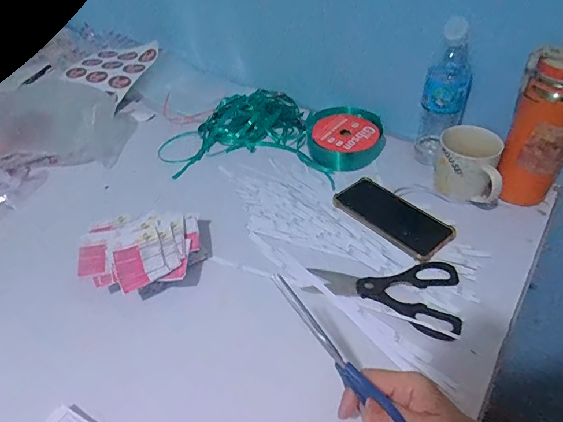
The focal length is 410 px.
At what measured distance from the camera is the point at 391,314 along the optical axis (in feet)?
1.600

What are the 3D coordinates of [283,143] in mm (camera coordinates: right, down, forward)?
(4, -125, 759)

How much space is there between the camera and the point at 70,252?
59.0 cm

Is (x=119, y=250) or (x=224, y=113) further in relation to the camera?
(x=224, y=113)

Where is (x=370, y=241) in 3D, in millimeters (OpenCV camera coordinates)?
(123, 42, 565)

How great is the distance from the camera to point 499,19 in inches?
19.20

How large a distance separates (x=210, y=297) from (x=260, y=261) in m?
0.084

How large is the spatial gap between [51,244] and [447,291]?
1.835ft

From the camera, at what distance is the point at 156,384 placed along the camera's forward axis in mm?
471

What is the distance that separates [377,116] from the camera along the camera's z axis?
2.435ft

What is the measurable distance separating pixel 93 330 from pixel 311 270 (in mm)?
290

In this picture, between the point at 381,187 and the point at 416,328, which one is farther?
the point at 381,187

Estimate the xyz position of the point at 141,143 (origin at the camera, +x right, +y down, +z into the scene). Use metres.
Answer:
(-0.269, -0.130, 0.786)

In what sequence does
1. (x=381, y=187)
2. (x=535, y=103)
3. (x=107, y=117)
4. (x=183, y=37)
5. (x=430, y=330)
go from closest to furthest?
1. (x=430, y=330)
2. (x=535, y=103)
3. (x=381, y=187)
4. (x=107, y=117)
5. (x=183, y=37)

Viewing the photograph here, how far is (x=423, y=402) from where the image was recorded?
347 millimetres

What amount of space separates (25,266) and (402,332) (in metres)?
0.515

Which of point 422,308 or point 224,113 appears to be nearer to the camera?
point 422,308

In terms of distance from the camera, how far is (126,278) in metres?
0.502

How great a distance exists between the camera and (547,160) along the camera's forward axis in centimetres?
55.2

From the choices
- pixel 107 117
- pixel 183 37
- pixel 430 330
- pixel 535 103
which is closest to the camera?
pixel 430 330

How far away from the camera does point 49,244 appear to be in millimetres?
607

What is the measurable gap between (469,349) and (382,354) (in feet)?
0.318

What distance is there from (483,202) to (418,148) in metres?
0.151
